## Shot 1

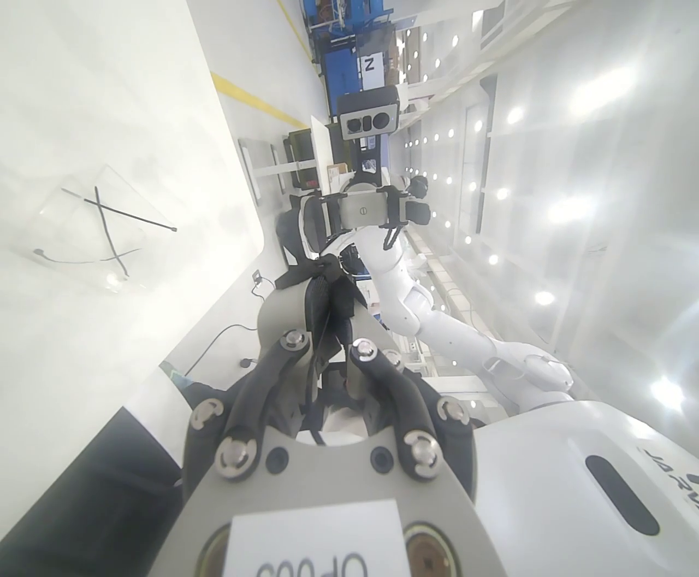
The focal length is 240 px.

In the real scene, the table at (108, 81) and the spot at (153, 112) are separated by 6 cm, point to point.
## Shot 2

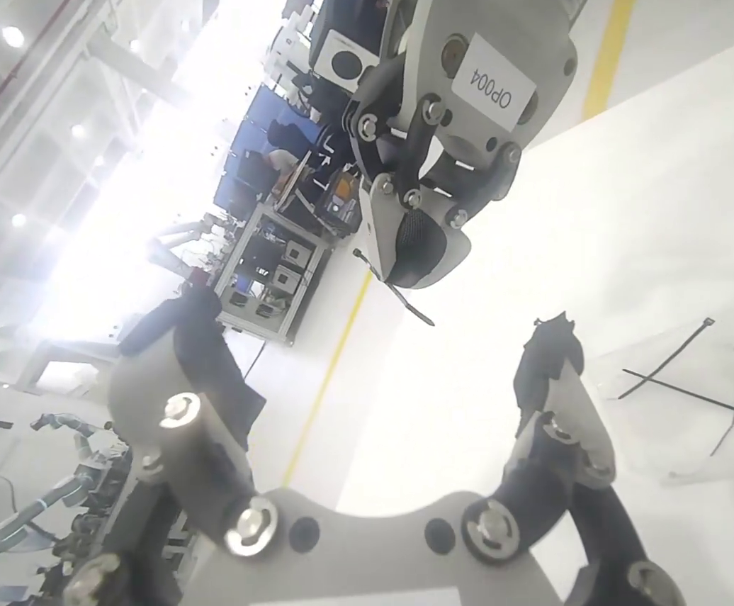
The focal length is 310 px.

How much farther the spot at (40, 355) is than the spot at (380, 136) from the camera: 438 cm.
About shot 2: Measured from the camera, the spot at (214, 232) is 364 cm away.
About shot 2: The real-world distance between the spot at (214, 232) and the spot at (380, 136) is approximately 395 cm.
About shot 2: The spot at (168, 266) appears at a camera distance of 342 cm.
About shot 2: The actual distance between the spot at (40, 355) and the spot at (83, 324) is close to 61 cm.
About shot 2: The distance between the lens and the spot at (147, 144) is 504 cm.
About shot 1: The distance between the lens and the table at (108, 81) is 28 cm.
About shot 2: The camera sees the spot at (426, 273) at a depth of 18 cm.
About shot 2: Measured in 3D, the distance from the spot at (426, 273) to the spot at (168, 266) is 389 cm.
